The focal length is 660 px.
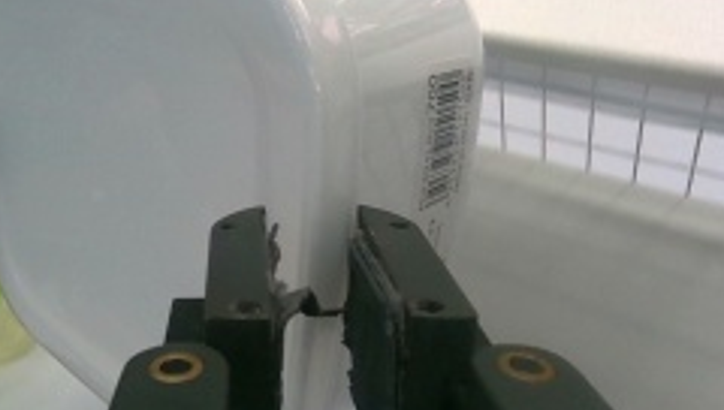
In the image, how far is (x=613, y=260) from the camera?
13.90 inches

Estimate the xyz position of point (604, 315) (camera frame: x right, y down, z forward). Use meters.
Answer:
(0.113, 0.053, 0.332)

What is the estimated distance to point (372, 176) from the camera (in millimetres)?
114

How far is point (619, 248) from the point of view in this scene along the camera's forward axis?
0.358 metres

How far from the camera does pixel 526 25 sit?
7.04 inches

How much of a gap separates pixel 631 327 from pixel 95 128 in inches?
10.44

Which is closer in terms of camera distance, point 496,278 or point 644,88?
point 644,88

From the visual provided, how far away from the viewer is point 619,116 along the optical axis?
0.446 m

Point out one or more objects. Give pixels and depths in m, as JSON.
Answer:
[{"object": "lip", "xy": [318, 104], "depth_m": 0.097}]

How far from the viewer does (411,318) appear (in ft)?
0.245

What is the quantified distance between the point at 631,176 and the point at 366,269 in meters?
0.346

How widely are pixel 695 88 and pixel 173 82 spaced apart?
113 mm

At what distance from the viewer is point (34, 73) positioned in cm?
16.0

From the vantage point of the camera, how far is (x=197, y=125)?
124 millimetres

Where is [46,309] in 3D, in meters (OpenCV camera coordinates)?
(-0.096, 0.032, 0.187)

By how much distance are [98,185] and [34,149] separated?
0.084 feet

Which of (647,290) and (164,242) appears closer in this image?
(164,242)

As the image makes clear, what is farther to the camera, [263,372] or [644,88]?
[644,88]
